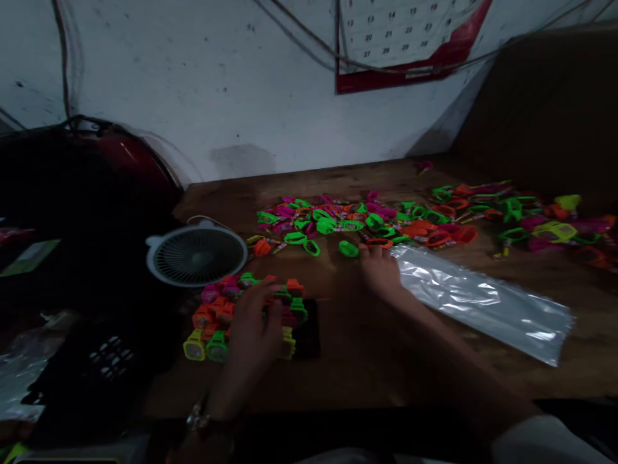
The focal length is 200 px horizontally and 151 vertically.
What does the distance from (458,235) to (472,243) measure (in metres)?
0.05

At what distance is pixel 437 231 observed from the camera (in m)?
0.51

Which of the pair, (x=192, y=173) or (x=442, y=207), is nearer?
(x=442, y=207)

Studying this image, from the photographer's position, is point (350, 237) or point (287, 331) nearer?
point (287, 331)

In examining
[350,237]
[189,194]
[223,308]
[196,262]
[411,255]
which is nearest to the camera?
[223,308]

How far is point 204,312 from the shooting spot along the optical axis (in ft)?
1.01

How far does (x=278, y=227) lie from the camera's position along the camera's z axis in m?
0.58

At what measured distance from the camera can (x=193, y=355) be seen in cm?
27.6

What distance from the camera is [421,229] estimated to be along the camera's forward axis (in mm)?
513

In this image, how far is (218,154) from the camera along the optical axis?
2.548ft

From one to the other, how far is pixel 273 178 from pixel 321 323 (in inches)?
28.59

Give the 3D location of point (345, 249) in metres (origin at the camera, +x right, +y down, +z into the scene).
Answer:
(0.083, 0.054, 0.483)

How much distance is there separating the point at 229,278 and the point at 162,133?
0.76 m

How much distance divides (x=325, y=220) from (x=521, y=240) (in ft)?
1.45

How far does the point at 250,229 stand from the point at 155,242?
0.29 metres

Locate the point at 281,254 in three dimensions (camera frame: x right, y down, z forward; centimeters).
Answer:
(-7.1, 7.7, 51.5)

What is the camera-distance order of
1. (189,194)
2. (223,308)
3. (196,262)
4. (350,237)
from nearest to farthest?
1. (223,308)
2. (196,262)
3. (350,237)
4. (189,194)

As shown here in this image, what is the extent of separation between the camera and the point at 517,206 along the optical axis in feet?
1.77

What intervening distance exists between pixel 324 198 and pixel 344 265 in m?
0.33

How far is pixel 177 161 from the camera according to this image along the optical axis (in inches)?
31.14

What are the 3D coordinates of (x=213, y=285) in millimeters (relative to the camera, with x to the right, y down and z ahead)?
(-167, 124, 340)

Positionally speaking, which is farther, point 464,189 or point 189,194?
point 189,194

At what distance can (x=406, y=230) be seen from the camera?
51.9cm
